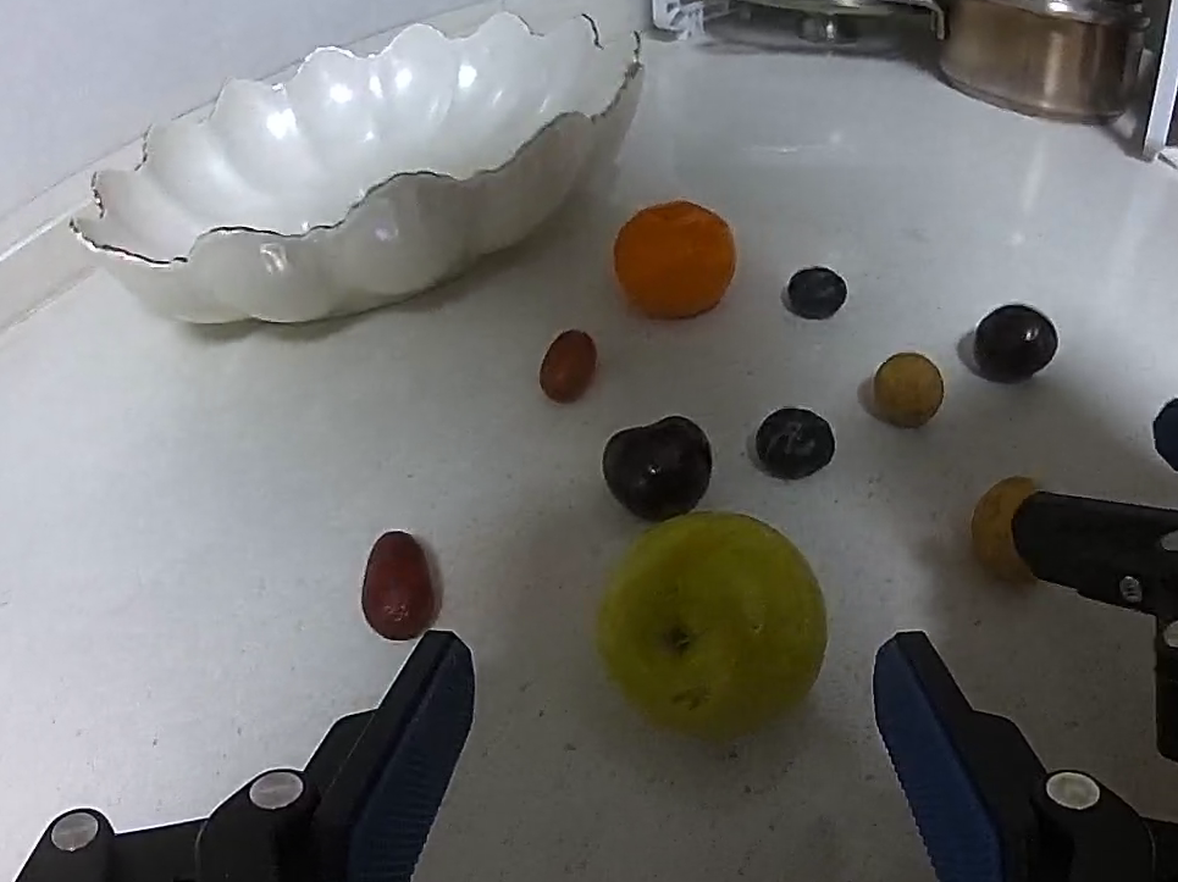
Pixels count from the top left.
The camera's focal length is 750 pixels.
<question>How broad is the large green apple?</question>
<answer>4 centimeters</answer>
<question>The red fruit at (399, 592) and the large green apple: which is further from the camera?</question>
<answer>The red fruit</answer>
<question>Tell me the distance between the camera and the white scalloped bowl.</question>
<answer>38 centimeters</answer>
